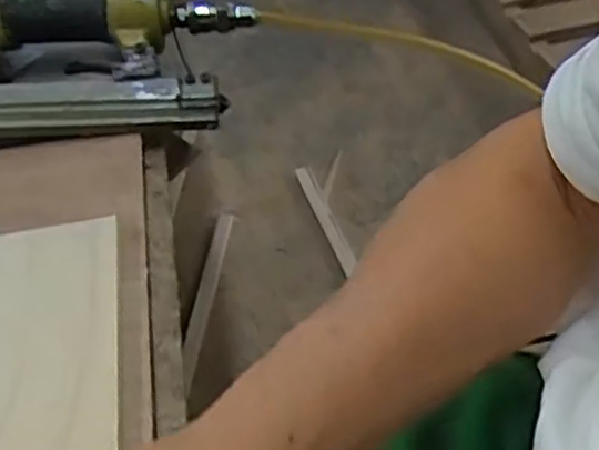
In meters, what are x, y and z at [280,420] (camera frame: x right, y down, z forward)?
(-0.006, 0.062, 0.254)

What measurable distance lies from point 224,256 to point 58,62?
0.850m

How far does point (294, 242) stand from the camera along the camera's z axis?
141.1 centimetres

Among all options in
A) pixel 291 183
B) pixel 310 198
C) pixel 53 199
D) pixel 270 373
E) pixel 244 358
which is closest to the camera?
pixel 270 373

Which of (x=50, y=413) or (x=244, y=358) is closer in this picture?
(x=50, y=413)

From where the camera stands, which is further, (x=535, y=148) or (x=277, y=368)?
(x=535, y=148)

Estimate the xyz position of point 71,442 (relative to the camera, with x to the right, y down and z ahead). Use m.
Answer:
(-0.105, 0.101, 0.370)

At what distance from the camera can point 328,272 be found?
137.9cm

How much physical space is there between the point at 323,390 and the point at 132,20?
1.325 ft

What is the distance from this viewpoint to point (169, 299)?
17.29 inches

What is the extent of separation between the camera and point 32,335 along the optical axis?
400 millimetres

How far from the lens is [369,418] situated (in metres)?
0.272

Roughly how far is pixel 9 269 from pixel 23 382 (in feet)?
0.212

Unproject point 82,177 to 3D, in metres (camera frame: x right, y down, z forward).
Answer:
(-0.134, -0.030, 0.497)

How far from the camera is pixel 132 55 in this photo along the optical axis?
554 mm

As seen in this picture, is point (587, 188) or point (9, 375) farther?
point (9, 375)

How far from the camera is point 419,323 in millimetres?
286

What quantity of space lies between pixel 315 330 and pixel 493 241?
7.8 cm

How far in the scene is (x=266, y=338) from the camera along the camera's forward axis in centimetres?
129.4

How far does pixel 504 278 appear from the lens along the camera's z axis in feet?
1.001

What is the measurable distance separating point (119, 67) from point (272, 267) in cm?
85.3

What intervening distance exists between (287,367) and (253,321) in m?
1.058

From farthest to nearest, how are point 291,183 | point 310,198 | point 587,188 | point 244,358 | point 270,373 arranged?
point 291,183 > point 310,198 > point 244,358 > point 587,188 > point 270,373
